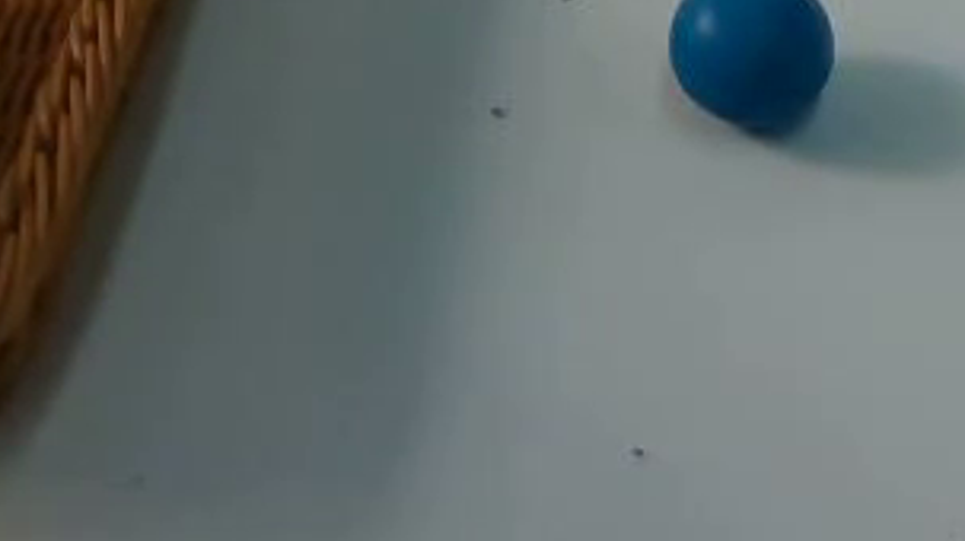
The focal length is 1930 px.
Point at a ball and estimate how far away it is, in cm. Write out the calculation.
Pixel: (753, 46)
Opposite edges: (676, 8), (827, 84)
Apparent size = sqrt((827 - 676)^2 + (84 - 8)^2) = 169 px
Physical size: about 4.3 cm
Depth = focal length * physical size / apparent size = 1930 * 4.3 / 169 = 49.1 cm
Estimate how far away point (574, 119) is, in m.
0.515
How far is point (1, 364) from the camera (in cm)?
45.8
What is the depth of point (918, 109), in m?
0.513
